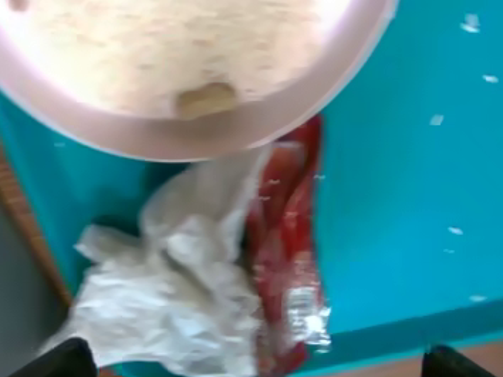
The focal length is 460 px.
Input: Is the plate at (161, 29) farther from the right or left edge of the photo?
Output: Right.
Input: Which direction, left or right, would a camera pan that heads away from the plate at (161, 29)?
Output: Right.
